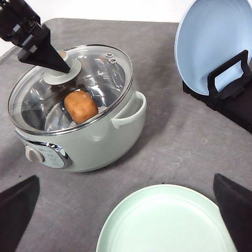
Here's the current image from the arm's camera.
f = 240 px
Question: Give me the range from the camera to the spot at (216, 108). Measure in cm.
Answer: 49.0 centimeters.

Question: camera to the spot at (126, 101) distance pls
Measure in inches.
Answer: 15.5 inches.

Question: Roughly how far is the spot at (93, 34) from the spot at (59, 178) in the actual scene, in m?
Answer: 0.558 meters.

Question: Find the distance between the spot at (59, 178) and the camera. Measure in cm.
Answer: 47.3 centimeters.

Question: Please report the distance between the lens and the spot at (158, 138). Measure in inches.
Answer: 19.0 inches.

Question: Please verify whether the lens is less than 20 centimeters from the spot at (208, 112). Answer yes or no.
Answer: No.

